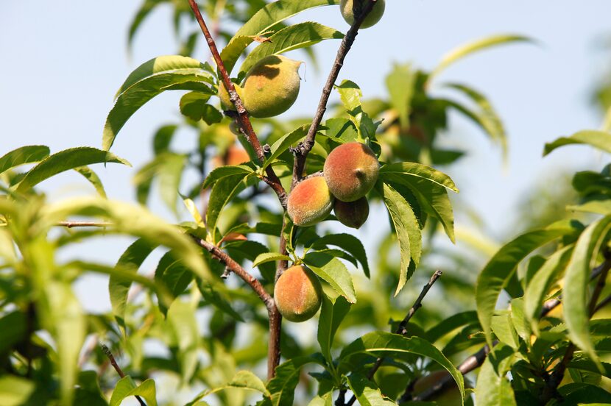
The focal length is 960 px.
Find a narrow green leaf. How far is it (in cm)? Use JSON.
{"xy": [508, 268], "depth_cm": 62.2}
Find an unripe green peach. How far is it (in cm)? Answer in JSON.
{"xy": [271, 86], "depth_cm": 73.3}
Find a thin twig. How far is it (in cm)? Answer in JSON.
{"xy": [84, 224], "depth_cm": 74.7}
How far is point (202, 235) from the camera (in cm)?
77.3
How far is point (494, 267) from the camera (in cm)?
62.0
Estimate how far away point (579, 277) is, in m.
0.562
